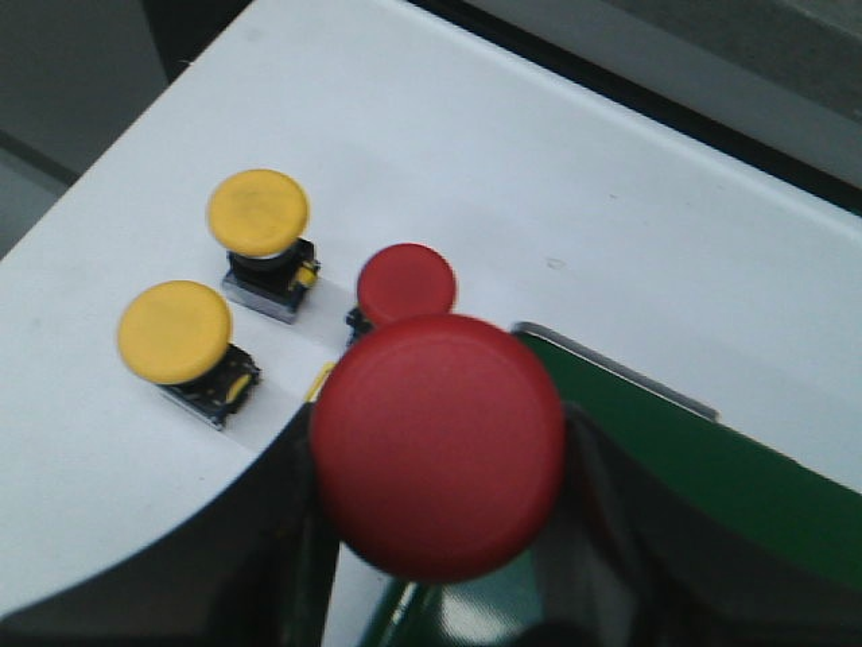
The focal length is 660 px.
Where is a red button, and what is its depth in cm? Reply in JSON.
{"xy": [438, 418], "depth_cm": 10.1}
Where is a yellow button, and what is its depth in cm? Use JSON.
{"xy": [175, 329], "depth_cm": 22.7}
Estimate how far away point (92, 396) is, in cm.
28.7
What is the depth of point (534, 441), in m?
0.101
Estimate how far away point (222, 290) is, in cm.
31.3
